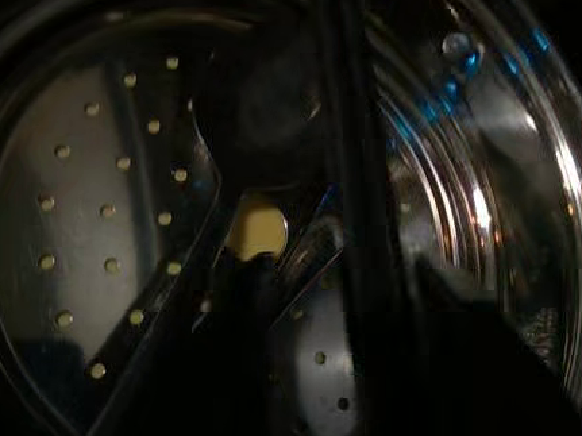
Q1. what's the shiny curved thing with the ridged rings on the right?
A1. it looks like the side of a shiny metal bowl or pot.

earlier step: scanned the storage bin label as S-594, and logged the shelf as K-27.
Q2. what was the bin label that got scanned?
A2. it was S-594

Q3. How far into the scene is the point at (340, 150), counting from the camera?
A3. 8.4 cm or so.

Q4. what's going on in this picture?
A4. it's a dim close-up of shiny round metal kitchenware, part of it dotted with small holes, with dark shapes in front that are probably the gripper.

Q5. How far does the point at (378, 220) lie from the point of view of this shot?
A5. About 8.3 cm.

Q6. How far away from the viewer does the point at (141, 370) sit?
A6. Somewhere near 7.0 cm.

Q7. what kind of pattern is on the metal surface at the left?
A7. it has small round holes spaced out across it.

